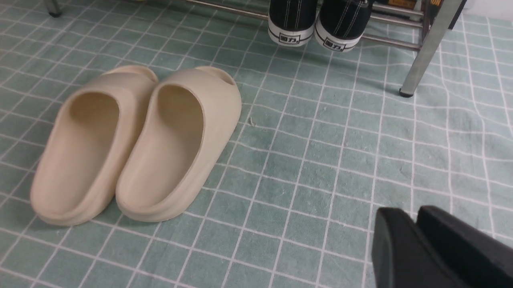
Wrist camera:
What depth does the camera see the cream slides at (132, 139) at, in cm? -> 45.8 centimetres.
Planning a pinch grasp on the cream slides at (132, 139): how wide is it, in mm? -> 216 millimetres.
